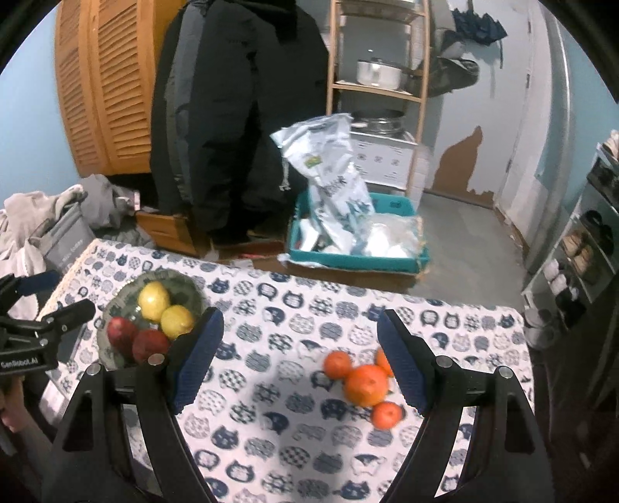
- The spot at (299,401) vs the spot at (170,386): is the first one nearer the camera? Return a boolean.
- false
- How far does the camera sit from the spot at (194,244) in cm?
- 94.4 cm
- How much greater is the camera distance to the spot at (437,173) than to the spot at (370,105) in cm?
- 56.9 cm
